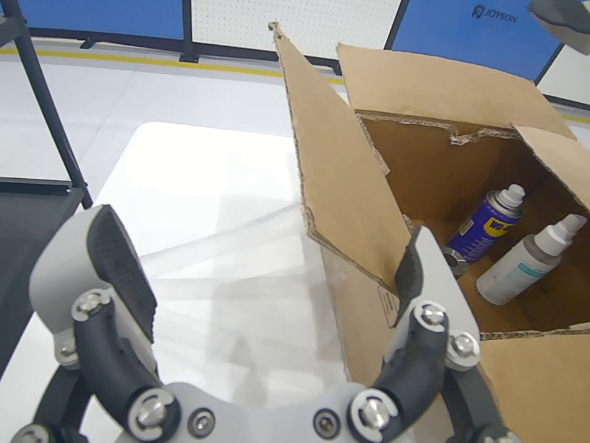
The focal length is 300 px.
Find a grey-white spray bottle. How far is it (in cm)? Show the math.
Pixel: (528, 258)
Opposite edges: (520, 240), (546, 273)
Size in pixels = √((546 − 520)² + (273 − 240)²) = 42 px
Physical size ≈ 4.0 cm
Distance from the camera = focal length × physical size ÷ size in pixels = 300 × 4.0 ÷ 42 = 28.6 cm
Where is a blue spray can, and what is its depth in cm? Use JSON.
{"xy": [485, 225], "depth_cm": 34.2}
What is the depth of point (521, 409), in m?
0.122
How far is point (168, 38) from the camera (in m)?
2.204
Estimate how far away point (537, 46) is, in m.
2.242
